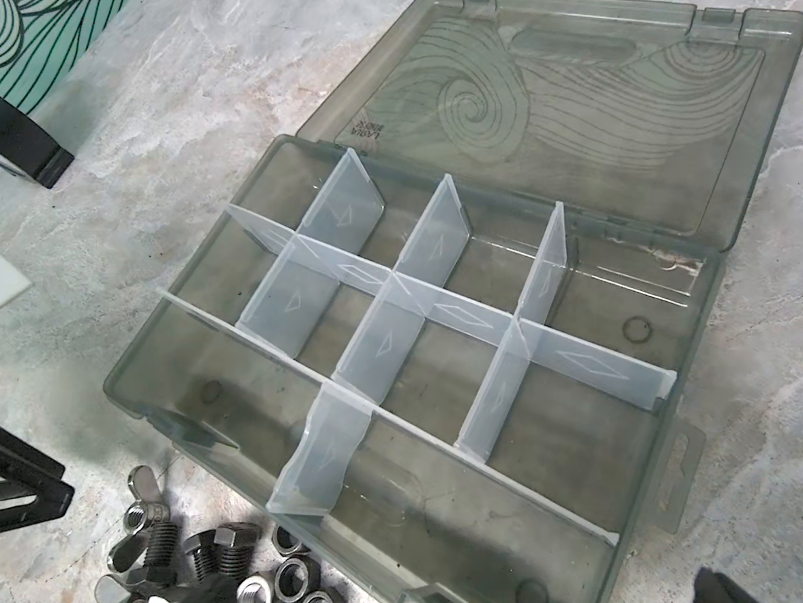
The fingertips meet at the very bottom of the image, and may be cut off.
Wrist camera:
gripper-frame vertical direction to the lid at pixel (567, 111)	up
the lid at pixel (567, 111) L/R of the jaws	right
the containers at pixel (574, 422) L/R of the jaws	right
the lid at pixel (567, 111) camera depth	33.2 cm
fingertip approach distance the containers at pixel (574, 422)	13.7 cm
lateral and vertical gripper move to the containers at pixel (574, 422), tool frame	6.3 cm right and 6.1 cm down
